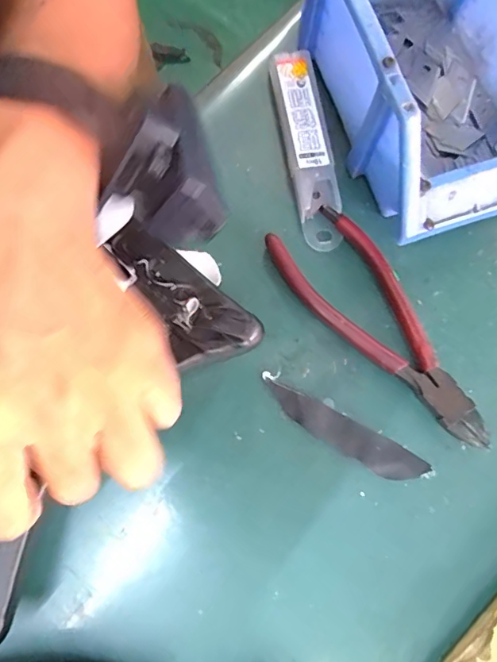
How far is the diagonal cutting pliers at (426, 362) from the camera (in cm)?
27.1
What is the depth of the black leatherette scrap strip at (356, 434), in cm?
25.9
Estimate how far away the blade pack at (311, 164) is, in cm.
30.1
